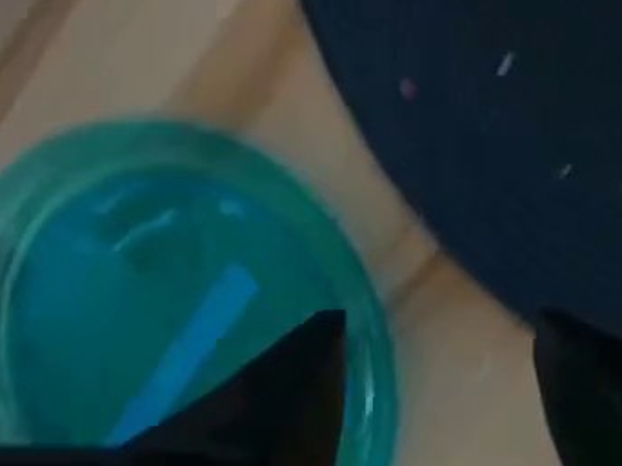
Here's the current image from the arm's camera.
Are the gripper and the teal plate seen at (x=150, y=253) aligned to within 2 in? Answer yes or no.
No.
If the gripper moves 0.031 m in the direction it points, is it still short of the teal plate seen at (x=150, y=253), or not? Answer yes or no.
Yes.
